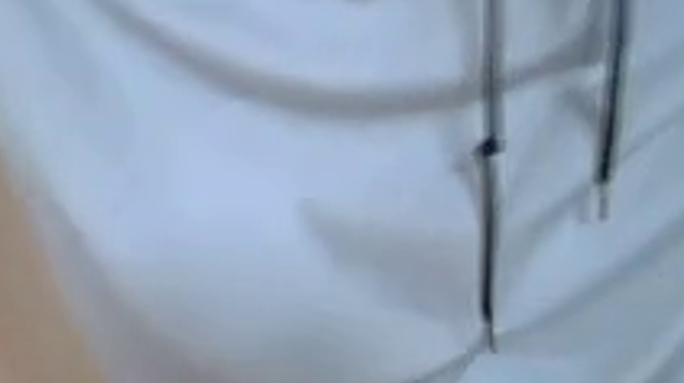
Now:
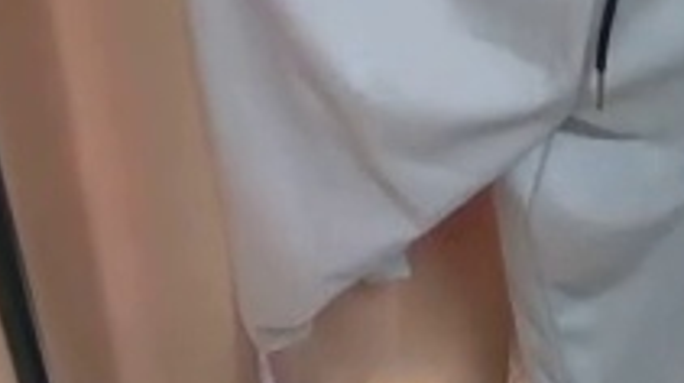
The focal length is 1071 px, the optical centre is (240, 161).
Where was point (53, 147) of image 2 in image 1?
out of view
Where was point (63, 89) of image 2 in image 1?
out of view
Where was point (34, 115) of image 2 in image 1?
out of view
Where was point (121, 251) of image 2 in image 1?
out of view
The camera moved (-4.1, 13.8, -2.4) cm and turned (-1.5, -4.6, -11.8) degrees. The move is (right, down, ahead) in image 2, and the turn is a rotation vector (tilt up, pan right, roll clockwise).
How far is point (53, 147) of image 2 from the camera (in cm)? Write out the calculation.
Match in image 1: out of view, so can't triangulate
Estimated depth ≈ 84.5 cm
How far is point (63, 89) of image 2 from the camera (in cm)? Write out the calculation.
Match in image 1: out of view, so can't triangulate
Estimated depth ≈ 82.6 cm
